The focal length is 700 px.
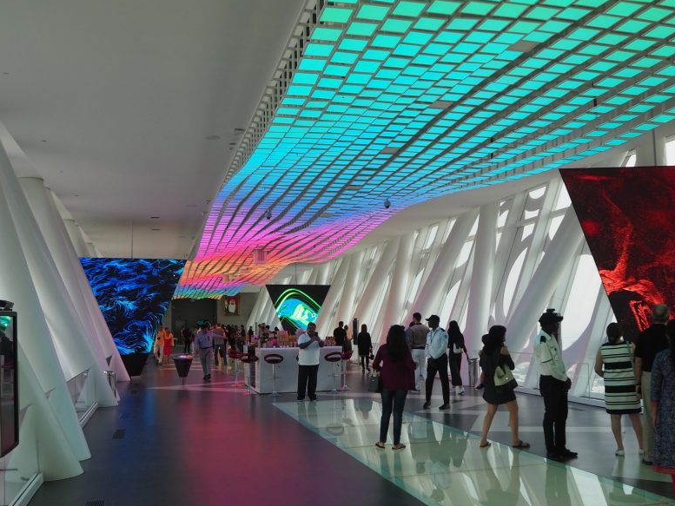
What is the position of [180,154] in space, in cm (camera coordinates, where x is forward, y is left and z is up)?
(1218, 266, 168)

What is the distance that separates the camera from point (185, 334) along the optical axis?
1133 inches

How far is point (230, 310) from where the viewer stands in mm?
72404

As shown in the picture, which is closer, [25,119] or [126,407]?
[25,119]

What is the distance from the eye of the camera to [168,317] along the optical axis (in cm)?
6468

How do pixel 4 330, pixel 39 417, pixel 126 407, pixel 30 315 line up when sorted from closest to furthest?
pixel 4 330 → pixel 39 417 → pixel 30 315 → pixel 126 407

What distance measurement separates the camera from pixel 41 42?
7.42 m

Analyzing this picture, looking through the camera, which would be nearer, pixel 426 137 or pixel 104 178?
pixel 426 137

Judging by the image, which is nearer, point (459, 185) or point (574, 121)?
point (574, 121)

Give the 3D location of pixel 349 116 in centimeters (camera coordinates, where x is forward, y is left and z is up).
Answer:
(967, -17, 185)

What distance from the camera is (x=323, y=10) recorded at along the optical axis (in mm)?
6282

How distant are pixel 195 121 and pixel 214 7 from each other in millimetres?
3776

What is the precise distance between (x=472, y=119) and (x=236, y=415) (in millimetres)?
5861

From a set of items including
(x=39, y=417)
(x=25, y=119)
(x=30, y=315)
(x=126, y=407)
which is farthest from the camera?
(x=126, y=407)

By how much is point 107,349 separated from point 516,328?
9466 millimetres

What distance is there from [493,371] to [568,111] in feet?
12.8

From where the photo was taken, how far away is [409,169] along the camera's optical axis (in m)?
13.0

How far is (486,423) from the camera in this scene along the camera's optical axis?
7705 mm

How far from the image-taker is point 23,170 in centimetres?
1439

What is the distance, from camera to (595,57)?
748 centimetres

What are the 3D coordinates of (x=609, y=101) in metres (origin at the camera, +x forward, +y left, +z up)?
(8.89, -3.46, 1.94)

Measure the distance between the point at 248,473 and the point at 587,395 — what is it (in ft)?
23.6

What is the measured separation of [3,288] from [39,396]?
1.96 meters
